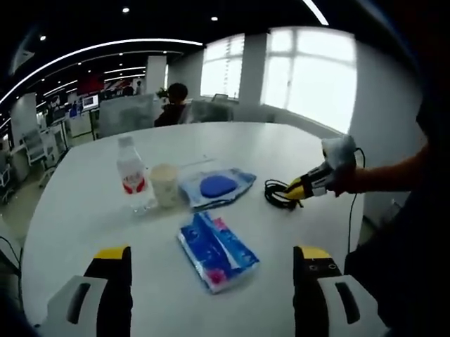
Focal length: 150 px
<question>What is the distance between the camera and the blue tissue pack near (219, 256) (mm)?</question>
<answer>219 mm</answer>
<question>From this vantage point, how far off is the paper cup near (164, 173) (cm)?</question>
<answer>31.9 cm</answer>
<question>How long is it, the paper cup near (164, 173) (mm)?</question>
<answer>102 mm</answer>
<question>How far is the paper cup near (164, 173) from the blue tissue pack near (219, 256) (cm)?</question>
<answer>20.8 cm</answer>
